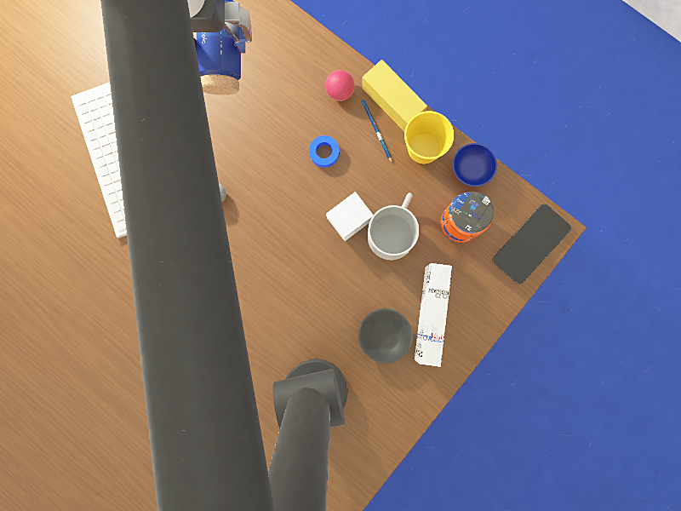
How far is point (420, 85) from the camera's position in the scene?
204.3 centimetres

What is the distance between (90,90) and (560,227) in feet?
3.12

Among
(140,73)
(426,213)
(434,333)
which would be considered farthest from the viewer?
(426,213)

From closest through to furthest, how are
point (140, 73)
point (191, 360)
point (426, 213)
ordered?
point (191, 360) → point (140, 73) → point (426, 213)

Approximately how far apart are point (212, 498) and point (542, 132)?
1.96 meters

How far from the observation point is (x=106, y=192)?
1081 mm

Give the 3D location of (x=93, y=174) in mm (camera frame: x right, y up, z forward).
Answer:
(-488, 160, 1104)

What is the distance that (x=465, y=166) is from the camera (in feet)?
3.53

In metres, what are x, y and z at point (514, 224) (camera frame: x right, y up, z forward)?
(0.332, 0.059, 1.066)

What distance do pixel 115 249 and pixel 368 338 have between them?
0.52m

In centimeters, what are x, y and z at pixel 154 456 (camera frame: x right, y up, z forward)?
(-11.3, -12.2, 34.1)

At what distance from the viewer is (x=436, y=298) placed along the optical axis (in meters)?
0.97

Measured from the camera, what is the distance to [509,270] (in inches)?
41.31

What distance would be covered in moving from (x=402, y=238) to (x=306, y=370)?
30.5 centimetres

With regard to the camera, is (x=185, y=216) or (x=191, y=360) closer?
(x=191, y=360)

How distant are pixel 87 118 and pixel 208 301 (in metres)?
0.90

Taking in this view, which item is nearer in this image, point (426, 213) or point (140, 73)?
point (140, 73)

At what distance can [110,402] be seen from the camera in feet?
3.47

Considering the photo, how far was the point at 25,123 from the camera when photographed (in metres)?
1.12

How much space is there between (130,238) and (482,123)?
1.83 metres

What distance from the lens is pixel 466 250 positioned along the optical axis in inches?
41.88

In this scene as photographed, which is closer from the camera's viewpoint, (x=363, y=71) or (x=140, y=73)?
(x=140, y=73)

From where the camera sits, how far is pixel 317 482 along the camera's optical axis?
1.901 feet
